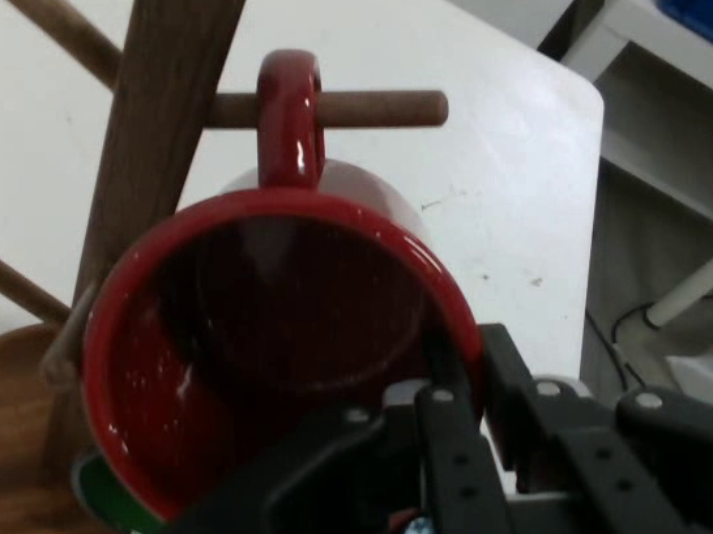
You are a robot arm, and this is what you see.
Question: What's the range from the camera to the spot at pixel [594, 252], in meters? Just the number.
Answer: 1.484

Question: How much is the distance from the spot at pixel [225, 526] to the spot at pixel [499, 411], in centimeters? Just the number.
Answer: 6.8

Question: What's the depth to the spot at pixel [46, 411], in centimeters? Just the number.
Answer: 38.5

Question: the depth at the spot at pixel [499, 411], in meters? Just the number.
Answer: 0.159

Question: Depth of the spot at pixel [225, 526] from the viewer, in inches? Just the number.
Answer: 4.4

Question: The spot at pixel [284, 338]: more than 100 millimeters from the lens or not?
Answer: yes

